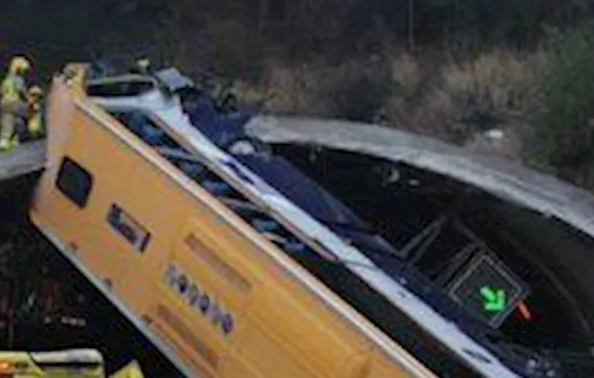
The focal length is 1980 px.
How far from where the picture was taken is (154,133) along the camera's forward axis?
16859 mm

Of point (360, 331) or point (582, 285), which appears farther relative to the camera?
point (582, 285)

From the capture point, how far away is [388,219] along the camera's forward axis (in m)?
21.2

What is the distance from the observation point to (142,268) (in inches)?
627

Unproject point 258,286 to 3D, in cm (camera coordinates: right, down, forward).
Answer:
(-29, 73, 1480)

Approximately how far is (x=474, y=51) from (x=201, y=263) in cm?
1259

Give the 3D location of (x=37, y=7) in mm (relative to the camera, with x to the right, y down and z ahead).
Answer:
(-3627, -2542, 27751)

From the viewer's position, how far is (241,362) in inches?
588

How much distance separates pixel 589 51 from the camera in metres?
24.0

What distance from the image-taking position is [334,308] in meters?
14.2

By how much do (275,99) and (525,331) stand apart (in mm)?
6231

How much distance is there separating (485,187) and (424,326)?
360cm

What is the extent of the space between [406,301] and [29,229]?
6.99 meters

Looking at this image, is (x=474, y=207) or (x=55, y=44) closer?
(x=474, y=207)

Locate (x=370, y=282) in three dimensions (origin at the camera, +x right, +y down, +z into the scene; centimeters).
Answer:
(56, 72, 1515)

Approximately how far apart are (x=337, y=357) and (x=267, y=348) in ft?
2.75

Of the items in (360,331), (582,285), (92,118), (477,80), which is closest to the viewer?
(360,331)

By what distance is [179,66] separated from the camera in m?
26.9

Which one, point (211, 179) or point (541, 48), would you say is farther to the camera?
point (541, 48)

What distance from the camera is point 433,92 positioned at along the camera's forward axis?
26.0 metres

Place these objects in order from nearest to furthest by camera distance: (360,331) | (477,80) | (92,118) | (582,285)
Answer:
(360,331)
(92,118)
(582,285)
(477,80)

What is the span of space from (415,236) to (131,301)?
221 inches

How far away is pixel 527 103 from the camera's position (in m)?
24.9
